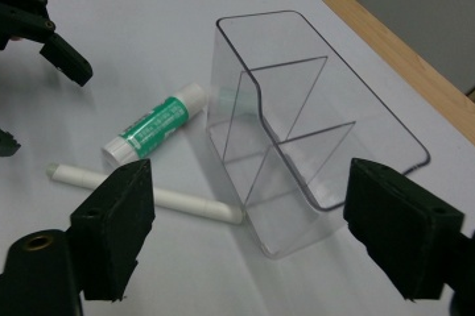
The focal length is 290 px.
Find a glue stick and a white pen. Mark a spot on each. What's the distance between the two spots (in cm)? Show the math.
Glue stick: pixel (143, 136), depth ≈ 21.4 cm
White pen: pixel (69, 174), depth ≈ 20.5 cm
Difference in the image plane ≈ 5.8 cm
Depth difference = 21.4 - 20.5 = 0.9 cm
Distance = √(difference in the image plane² + depth difference²) = √(5.8² + 0.9²) = 5.9 cm
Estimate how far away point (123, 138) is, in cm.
20.9
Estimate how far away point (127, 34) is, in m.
0.317
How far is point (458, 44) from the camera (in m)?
1.160
